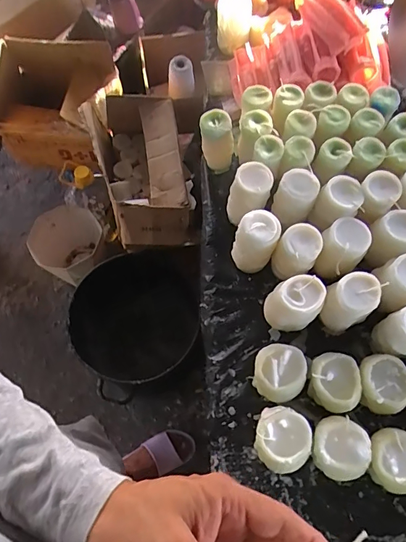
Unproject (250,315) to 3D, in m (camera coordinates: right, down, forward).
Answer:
(0.077, 0.071, 0.662)

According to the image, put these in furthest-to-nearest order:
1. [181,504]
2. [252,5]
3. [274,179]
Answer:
[252,5], [274,179], [181,504]

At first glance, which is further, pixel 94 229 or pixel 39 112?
pixel 94 229

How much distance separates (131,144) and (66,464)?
43.01 inches

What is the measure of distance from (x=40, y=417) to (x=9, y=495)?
5.2cm

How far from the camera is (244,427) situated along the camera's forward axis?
599 mm

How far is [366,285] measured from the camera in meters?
0.575

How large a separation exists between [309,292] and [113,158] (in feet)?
2.829

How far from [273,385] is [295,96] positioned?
0.489 metres

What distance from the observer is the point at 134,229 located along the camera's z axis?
1.012 meters

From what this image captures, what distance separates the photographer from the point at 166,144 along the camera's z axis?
1129mm

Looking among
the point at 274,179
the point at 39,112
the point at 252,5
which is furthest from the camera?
the point at 39,112

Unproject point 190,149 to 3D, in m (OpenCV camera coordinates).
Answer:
(-0.029, -0.284, 0.961)

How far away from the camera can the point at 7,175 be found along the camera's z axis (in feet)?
4.913

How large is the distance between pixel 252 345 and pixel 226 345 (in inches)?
1.59

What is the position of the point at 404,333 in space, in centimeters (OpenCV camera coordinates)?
(26.9, 8.4, 55.2)

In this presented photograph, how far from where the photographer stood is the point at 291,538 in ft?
0.805

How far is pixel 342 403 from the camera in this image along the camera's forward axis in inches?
21.78

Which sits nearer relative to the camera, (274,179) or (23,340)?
(274,179)

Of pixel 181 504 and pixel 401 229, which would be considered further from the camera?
pixel 401 229

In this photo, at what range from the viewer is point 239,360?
63.4 centimetres

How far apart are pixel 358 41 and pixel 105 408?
1.069 m

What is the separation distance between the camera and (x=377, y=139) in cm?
67.3
